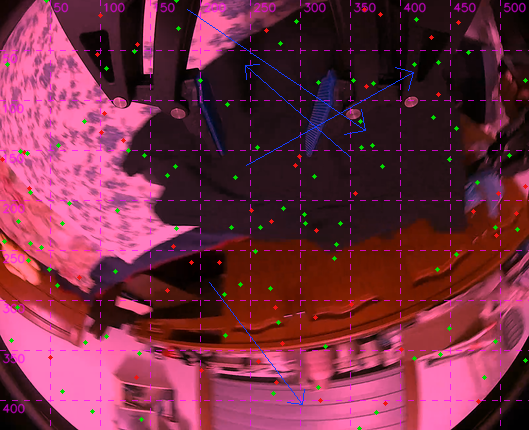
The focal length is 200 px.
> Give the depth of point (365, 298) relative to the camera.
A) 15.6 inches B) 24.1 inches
B)
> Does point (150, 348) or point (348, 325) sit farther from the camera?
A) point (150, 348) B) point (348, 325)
A)
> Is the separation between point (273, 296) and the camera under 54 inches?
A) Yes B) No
A)
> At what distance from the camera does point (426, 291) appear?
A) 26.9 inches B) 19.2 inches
B)
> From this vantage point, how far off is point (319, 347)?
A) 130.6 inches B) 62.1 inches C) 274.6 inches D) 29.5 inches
D)
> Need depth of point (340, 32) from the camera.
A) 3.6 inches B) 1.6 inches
B)
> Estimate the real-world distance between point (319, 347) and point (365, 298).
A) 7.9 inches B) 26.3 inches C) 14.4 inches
C)
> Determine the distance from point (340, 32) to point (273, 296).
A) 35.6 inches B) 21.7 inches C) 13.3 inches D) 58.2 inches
A)
